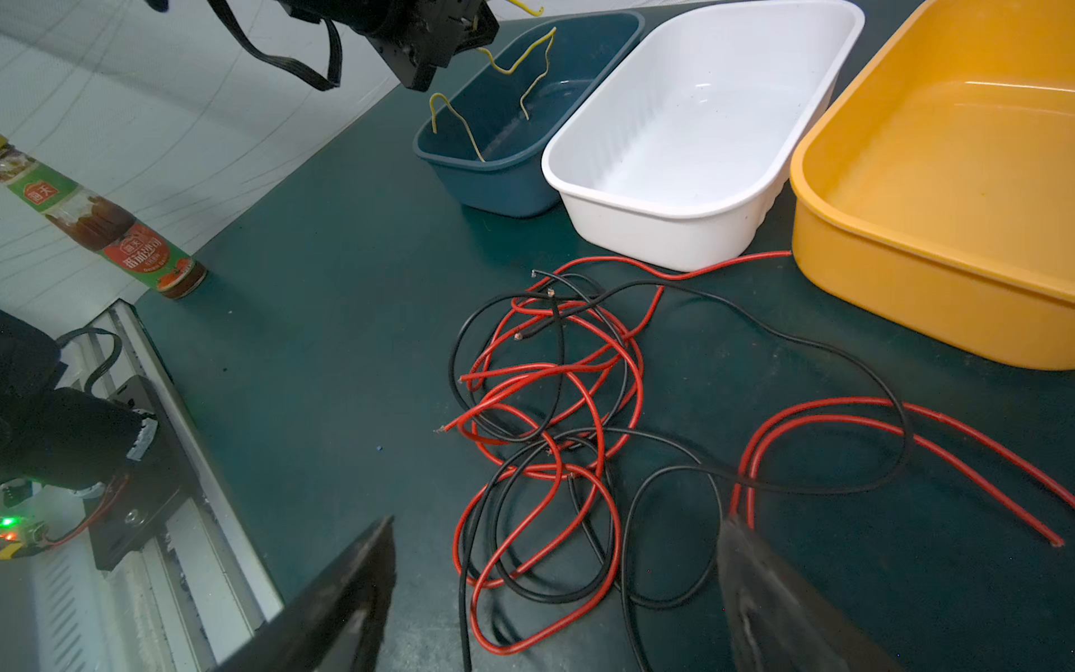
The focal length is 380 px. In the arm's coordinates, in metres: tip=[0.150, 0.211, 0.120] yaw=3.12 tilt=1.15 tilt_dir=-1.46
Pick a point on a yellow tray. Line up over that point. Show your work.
Yellow tray: at (935, 162)
Spot straight below the gripper: (618, 583)
Offset right in the picture: about 0.241 m
Offset up in the picture: about 0.218 m
Picture right, in the arm's axes = (cos(yaw), sin(yaw)) = (cos(3.12), sin(3.12)) = (-1.000, 0.022)
Picture up, in the arm's axes = (-sin(yaw), cos(yaw)) = (-0.022, -1.000)
Move = offset right * picture right + offset up * picture up = 0.241 * (-1.000, 0.022) + 0.218 * (-0.022, -1.000) = (-0.246, -0.213) m
Target = tip + move = (0.150, 0.211) + (-0.246, -0.213) = (-0.096, -0.002) m
Distance to move = sqrt((-0.246)^2 + (-0.213)^2) = 0.325 m
Lined up before the move (within 0.02 m)? 0.325 >= 0.02, so no
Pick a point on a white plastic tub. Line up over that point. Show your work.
White plastic tub: at (666, 162)
Spot straight below the gripper: (618, 583)
Offset right in the picture: about 0.078 m
Offset up in the picture: about 0.298 m
Picture right, in the arm's axes = (cos(yaw), sin(yaw)) = (cos(3.12), sin(3.12)) = (-1.000, 0.022)
Picture up, in the arm's axes = (-sin(yaw), cos(yaw)) = (-0.022, -1.000)
Move = offset right * picture right + offset up * picture up = 0.078 * (-1.000, 0.022) + 0.298 * (-0.022, -1.000) = (-0.085, -0.296) m
Target = tip + move = (0.150, 0.211) + (-0.085, -0.296) = (0.065, -0.085) m
Distance to move = sqrt((-0.085)^2 + (-0.296)^2) = 0.308 m
Lined up before the move (within 0.02 m)? 0.308 >= 0.02, so no
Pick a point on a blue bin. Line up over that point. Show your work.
Blue bin: at (501, 185)
Spot straight below the gripper: (618, 583)
Offset right in the picture: about -0.063 m
Offset up in the picture: about 0.266 m
Picture right, in the arm's axes = (cos(yaw), sin(yaw)) = (cos(3.12), sin(3.12)) = (-1.000, 0.022)
Picture up, in the arm's axes = (-sin(yaw), cos(yaw)) = (-0.022, -1.000)
Move = offset right * picture right + offset up * picture up = -0.063 * (-1.000, 0.022) + 0.266 * (-0.022, -1.000) = (0.057, -0.267) m
Target = tip + move = (0.150, 0.211) + (0.057, -0.267) = (0.207, -0.056) m
Distance to move = sqrt(0.057^2 + (-0.267)^2) = 0.273 m
Lined up before the move (within 0.02 m)? 0.273 >= 0.02, so no
